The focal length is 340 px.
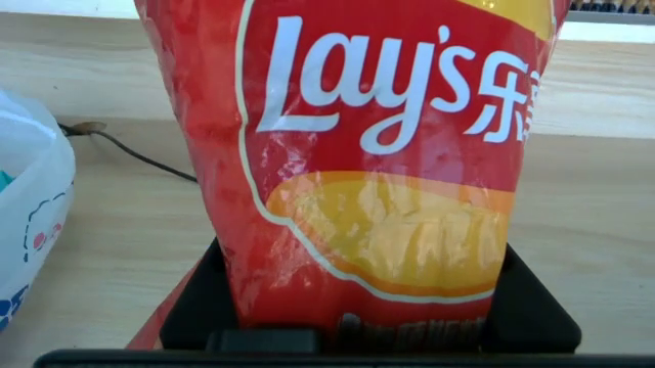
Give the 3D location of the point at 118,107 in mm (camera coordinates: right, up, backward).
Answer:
(-292, 111, -464)

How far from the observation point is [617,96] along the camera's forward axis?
1.581ft

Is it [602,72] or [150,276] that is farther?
[602,72]

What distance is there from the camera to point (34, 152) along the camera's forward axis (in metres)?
0.24

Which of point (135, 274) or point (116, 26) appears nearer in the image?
point (135, 274)

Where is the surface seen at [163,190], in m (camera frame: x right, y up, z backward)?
(-0.170, -0.004, -0.346)

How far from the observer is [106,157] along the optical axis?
380 millimetres

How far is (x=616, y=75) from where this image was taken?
46.1 cm

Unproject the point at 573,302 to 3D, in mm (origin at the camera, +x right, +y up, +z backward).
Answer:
(204, -96, -279)

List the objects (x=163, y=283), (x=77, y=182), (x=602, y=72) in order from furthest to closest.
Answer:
(x=602, y=72), (x=77, y=182), (x=163, y=283)

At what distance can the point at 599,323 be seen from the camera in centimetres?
26.5

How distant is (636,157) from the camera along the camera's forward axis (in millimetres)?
479

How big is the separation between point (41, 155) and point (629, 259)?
509mm

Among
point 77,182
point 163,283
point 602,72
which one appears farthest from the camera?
point 602,72

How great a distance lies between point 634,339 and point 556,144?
0.31 m

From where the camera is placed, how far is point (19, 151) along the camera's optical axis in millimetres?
241

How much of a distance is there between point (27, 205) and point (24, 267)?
1.54 inches

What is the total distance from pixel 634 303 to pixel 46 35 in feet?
2.21

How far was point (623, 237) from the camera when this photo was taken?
0.34 meters

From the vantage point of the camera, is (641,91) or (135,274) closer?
(135,274)

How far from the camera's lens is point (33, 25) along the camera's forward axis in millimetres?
397

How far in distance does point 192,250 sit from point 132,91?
288mm

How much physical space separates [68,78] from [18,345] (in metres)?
0.36
